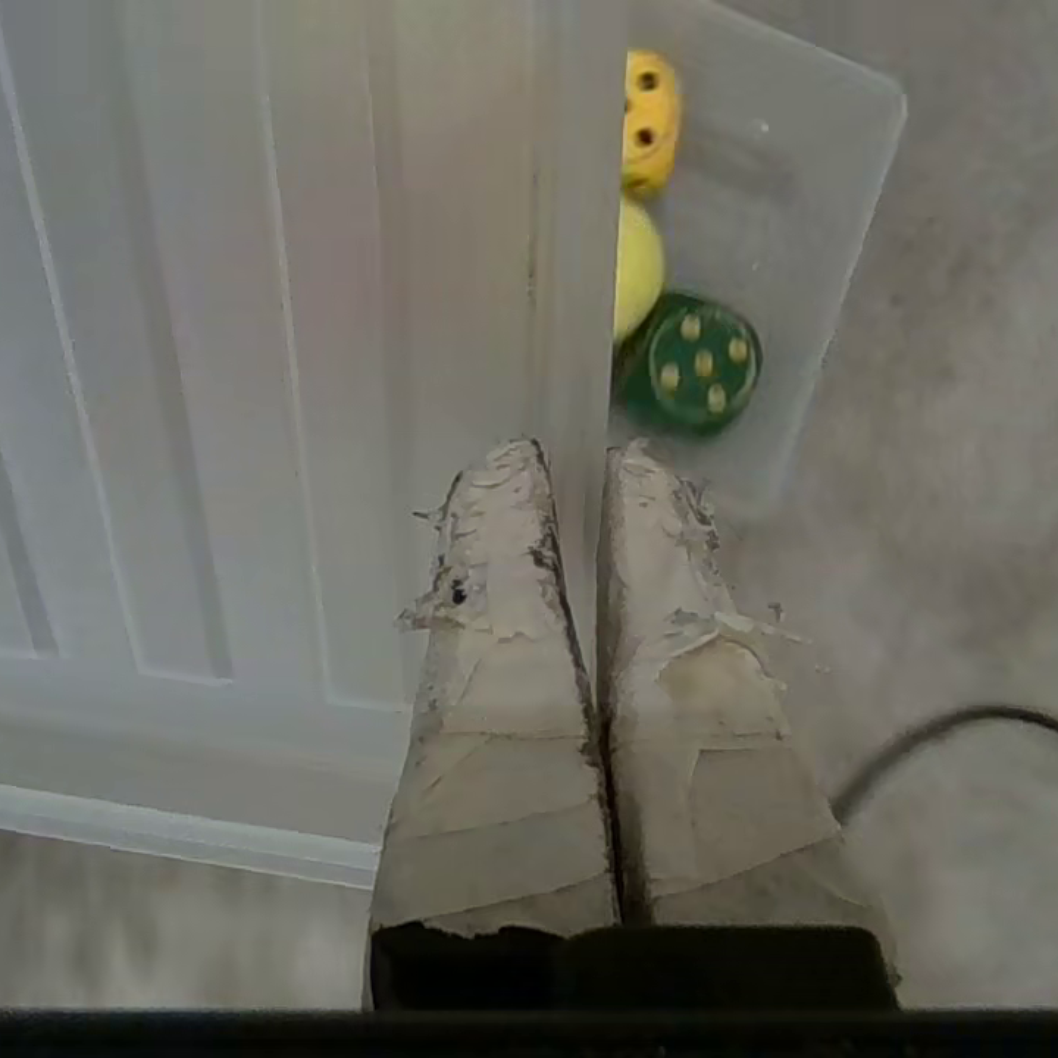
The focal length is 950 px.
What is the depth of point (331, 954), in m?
0.444
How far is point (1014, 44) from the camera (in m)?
0.479
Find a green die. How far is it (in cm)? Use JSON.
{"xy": [689, 365], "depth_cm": 40.9}
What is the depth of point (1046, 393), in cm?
48.8
